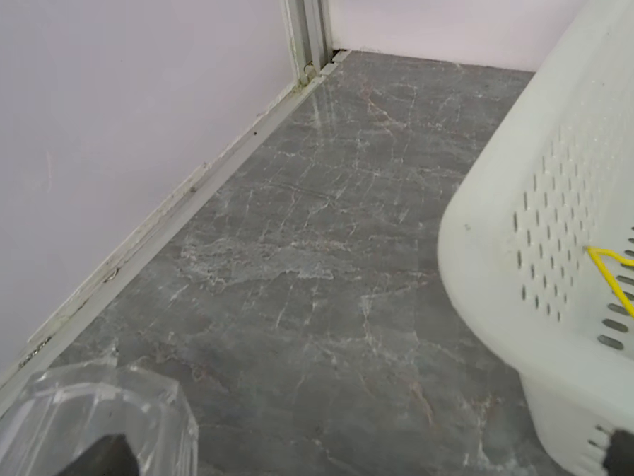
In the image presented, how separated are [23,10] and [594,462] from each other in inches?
12.83

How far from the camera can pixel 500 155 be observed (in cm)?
16.1

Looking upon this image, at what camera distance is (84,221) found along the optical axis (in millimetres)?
328

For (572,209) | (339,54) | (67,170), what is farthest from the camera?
(339,54)

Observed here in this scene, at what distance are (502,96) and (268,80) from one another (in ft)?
0.729

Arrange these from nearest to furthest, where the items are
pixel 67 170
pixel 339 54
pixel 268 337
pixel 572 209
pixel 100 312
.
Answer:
pixel 572 209
pixel 268 337
pixel 100 312
pixel 67 170
pixel 339 54

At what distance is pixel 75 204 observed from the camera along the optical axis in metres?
0.319

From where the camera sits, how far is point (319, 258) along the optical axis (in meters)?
0.279

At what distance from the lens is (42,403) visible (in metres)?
0.169

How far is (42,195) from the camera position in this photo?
0.297m

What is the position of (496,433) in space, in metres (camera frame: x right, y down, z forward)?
(0.074, 0.073, 0.196)

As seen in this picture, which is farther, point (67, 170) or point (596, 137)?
point (67, 170)

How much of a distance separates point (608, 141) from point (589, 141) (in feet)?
0.116

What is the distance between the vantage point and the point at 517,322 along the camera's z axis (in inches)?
4.75

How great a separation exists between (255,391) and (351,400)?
45mm

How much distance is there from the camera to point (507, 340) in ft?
0.388

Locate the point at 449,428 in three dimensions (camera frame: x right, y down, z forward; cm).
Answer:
(5.6, 7.3, 20.1)

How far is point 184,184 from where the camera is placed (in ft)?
1.315

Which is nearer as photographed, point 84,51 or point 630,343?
point 630,343

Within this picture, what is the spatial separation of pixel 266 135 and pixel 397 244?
155 mm

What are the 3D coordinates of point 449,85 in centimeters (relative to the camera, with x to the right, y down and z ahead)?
(11.6, -12.3, 39.3)

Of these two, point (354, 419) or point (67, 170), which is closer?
point (354, 419)

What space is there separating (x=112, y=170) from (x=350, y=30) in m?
0.282
